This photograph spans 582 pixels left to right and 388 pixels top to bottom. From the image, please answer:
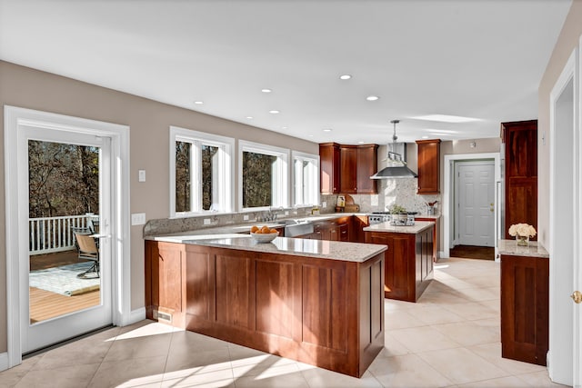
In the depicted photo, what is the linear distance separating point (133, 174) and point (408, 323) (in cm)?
332

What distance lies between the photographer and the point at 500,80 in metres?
3.39

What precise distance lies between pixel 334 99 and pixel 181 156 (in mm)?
2068

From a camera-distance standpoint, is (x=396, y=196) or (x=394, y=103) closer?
(x=394, y=103)

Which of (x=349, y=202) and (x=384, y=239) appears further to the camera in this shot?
(x=349, y=202)

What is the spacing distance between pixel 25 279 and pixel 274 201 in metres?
4.08

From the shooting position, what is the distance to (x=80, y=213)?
139 inches

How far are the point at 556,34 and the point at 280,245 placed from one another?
252 cm

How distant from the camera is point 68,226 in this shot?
11.2ft

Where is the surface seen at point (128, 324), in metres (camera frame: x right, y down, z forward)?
(-1.72, 1.39, 3.81)

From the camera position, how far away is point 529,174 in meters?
5.04

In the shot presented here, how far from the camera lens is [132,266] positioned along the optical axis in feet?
12.6

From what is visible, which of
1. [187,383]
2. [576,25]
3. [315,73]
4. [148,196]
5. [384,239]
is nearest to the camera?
[576,25]

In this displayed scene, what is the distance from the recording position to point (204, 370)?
2.85 metres

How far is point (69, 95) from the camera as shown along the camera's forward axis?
3.27 m

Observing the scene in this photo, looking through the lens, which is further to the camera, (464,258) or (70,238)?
(464,258)

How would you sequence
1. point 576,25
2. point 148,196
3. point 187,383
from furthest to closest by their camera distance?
point 148,196
point 187,383
point 576,25

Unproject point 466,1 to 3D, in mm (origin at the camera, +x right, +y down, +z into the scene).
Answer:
(950, -1040, 1940)

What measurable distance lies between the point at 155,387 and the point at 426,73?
130 inches

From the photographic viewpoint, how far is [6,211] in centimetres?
284

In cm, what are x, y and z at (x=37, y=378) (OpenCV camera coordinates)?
(-190, 139, 270)

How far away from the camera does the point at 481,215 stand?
8.80 m

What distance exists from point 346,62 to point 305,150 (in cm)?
436
